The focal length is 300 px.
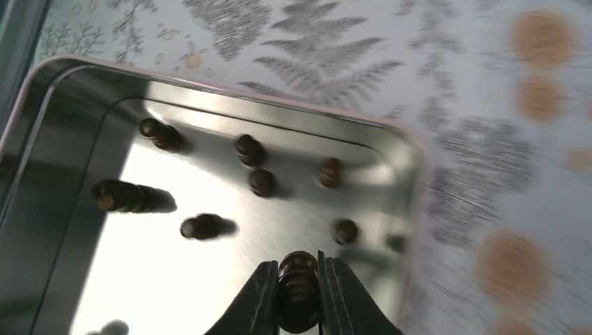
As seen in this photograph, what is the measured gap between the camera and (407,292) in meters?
0.168

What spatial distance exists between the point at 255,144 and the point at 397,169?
0.085 meters

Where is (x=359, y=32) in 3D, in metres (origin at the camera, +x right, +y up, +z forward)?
(0.041, 0.089, 0.193)

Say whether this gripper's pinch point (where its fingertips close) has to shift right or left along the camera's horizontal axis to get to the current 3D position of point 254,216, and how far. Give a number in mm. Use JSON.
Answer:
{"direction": "left", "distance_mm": 27}

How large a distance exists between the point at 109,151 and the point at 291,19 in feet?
0.466

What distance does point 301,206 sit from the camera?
176mm

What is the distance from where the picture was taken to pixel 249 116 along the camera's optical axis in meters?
0.176

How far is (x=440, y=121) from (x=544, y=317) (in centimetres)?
12.3

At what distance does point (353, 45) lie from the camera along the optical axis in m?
0.192

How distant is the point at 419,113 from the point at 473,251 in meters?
0.087

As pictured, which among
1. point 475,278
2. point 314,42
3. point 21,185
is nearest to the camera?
point 21,185

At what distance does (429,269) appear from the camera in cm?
17.0

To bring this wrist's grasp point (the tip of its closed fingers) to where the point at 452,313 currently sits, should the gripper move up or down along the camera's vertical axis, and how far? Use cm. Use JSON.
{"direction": "down", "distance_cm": 4.6}

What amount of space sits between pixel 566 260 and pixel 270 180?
174mm

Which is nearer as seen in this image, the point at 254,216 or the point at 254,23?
the point at 254,216

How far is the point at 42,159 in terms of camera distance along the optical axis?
150 mm

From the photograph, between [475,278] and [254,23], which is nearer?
[475,278]

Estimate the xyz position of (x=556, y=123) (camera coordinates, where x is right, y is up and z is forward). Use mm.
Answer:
(158, 29, 180)

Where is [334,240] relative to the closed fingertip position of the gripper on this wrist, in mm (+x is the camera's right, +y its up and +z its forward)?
(19, -7, 77)

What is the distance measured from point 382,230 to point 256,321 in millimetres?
128

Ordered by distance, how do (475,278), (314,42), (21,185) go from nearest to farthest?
(21,185) < (475,278) < (314,42)

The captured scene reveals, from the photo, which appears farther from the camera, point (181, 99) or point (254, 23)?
point (254, 23)

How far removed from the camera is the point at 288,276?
0.092 m

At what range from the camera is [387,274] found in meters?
0.170

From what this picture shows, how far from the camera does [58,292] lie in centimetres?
17.0

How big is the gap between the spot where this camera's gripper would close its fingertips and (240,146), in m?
0.080

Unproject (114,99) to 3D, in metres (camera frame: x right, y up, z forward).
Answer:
(-0.111, 0.043, 0.181)
